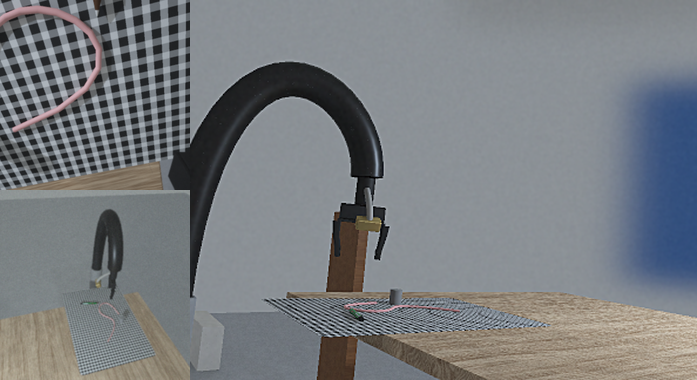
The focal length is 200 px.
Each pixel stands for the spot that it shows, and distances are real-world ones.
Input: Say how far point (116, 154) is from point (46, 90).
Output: 0.112m
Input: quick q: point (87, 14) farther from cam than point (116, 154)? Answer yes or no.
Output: No
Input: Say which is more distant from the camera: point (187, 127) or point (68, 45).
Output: Point (187, 127)
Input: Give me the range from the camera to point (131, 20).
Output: 0.168m
